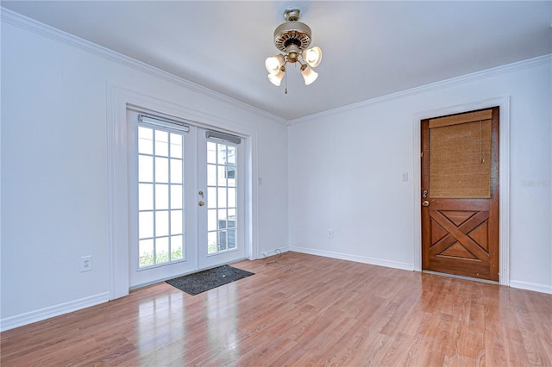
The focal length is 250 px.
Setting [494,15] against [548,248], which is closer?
[494,15]

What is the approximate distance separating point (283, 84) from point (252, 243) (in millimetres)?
2440

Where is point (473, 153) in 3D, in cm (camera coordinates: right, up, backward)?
(240, 36, -307)

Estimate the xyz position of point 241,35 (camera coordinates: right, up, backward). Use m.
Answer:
(-0.31, 1.32, -2.26)

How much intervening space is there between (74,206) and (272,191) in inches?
112

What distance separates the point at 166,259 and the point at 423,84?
157 inches

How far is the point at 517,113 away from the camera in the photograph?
9.29 feet

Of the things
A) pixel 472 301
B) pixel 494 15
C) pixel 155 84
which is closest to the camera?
pixel 494 15

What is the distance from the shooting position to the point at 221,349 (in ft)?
5.68

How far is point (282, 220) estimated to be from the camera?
4727mm

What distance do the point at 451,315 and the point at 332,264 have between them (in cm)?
179

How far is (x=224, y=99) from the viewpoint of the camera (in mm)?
3680

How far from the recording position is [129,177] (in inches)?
109

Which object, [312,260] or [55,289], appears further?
[312,260]

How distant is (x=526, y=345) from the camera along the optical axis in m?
1.75

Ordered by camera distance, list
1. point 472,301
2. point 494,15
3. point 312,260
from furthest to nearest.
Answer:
point 312,260 > point 472,301 > point 494,15

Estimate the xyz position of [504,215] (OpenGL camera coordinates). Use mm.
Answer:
(2591, -367, -2875)

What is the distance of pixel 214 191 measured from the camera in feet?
12.1

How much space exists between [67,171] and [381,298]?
10.5 feet

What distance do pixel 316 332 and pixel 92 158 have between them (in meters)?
2.53

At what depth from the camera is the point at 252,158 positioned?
13.6ft

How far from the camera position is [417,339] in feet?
6.03

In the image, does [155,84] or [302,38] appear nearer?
[302,38]
